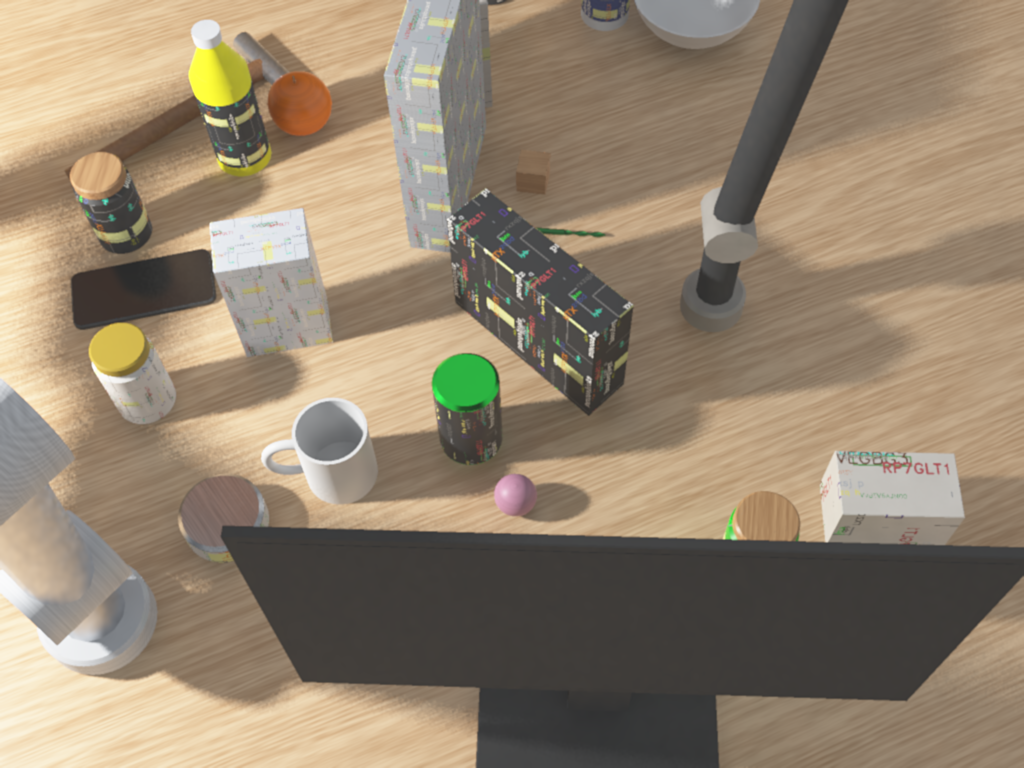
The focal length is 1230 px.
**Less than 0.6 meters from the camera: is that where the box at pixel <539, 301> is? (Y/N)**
N.

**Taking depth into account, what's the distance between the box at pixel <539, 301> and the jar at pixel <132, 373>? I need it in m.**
0.41 meters.

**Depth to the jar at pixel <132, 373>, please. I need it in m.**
1.22 meters.

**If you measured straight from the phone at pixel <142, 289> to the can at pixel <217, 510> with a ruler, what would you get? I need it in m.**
0.31 meters.

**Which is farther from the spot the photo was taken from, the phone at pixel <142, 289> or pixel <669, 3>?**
Pixel <669, 3>.

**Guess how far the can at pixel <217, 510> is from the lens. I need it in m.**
1.22 meters.

